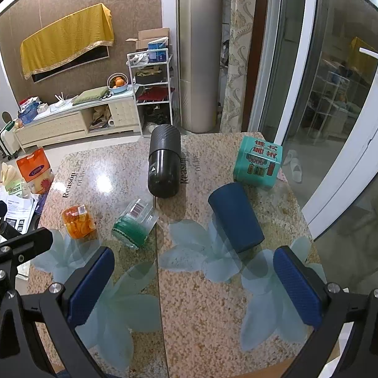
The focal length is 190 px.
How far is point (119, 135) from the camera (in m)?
1.80
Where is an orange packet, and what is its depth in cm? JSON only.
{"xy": [79, 221], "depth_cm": 31.9}
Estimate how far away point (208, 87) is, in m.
1.45
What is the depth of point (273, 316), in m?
0.26
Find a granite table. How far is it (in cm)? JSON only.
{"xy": [209, 307], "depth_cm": 28.1}
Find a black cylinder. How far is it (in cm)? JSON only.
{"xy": [163, 165], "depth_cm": 38.3}
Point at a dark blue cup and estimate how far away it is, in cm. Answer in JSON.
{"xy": [235, 215], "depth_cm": 32.4}
